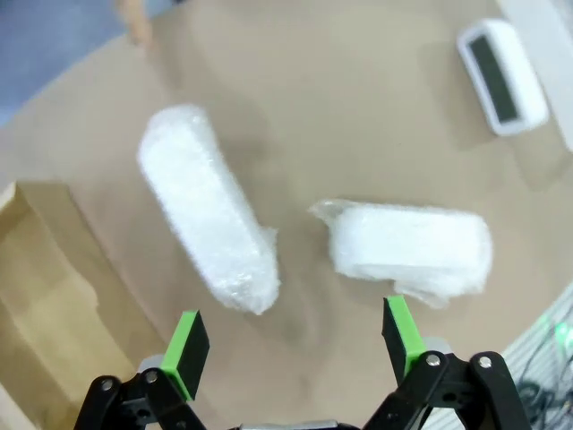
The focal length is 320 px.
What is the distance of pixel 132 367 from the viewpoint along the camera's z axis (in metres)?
0.32

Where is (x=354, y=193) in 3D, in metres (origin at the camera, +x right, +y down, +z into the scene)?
(0.068, -0.029, 0.336)

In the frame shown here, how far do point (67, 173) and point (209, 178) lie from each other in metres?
0.19

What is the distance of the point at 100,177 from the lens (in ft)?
1.00

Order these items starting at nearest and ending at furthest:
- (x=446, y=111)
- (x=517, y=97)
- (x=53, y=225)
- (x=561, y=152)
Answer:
1. (x=53, y=225)
2. (x=517, y=97)
3. (x=446, y=111)
4. (x=561, y=152)

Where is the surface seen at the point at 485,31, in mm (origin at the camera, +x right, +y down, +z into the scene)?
(226, -217, 281)

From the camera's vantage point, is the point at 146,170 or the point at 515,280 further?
the point at 515,280

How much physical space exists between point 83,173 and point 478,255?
0.41 m

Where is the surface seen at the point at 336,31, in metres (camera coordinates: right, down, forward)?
(0.053, -0.212, 0.322)

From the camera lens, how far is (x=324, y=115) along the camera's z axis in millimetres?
327

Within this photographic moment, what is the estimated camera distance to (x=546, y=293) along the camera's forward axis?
1.255ft

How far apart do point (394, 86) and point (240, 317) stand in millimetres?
305

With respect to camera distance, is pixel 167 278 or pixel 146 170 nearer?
pixel 146 170

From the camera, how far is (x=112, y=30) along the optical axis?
1127 millimetres

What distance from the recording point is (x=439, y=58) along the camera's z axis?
338 millimetres

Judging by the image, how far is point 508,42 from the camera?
273 millimetres

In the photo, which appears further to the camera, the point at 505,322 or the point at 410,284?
the point at 505,322

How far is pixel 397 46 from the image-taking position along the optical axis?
331 millimetres

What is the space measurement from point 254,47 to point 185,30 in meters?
0.08

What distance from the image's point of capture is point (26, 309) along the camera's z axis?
297 mm

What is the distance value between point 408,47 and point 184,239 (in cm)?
32.7

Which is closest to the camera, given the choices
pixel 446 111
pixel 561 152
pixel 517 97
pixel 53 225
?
pixel 53 225

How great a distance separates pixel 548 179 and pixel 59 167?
641mm
